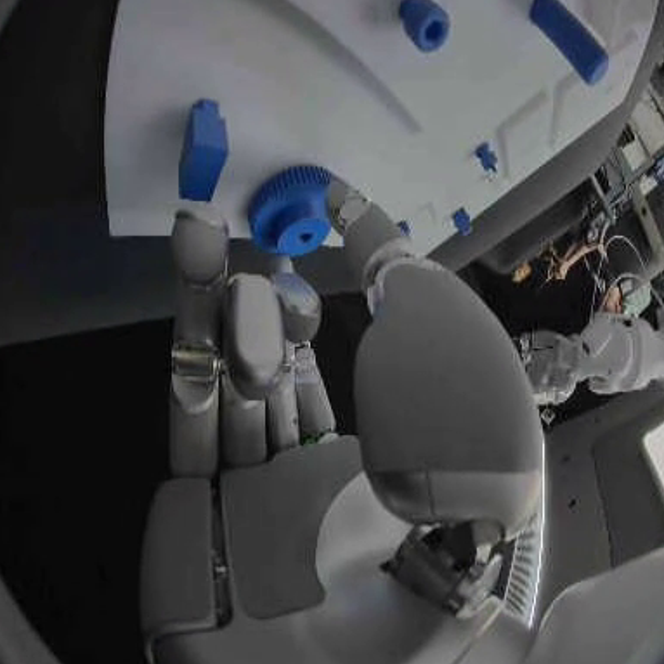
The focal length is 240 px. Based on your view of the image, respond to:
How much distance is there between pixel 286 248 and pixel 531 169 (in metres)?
0.32

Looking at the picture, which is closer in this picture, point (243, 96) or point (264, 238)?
point (243, 96)

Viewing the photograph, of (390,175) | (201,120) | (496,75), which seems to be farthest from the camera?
(390,175)

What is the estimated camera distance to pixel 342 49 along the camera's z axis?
63mm

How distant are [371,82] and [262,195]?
0.07 m

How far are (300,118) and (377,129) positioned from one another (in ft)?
0.15

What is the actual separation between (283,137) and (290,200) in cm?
2.8

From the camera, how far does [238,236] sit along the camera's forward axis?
145mm

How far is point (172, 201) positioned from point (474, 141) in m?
0.21

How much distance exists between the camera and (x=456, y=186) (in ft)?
0.62

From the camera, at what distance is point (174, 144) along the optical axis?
0.07 metres

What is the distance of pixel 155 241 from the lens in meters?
0.12

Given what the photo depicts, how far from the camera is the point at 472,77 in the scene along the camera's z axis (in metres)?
0.08

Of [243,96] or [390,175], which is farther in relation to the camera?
[390,175]

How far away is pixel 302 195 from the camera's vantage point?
116 millimetres

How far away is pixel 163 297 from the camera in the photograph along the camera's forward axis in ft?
0.58

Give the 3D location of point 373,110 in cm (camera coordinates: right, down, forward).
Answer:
(2.1, -8.8, 9.4)

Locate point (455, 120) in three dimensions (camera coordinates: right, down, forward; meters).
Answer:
(0.078, -0.106, 0.111)

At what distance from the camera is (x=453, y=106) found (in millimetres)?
99

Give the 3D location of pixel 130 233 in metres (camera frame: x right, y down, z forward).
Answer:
(-0.114, -0.042, 0.099)

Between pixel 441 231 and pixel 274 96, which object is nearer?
pixel 274 96

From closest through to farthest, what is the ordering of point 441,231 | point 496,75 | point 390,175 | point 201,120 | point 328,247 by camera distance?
1. point 201,120
2. point 496,75
3. point 390,175
4. point 328,247
5. point 441,231

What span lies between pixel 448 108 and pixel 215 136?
0.407 ft
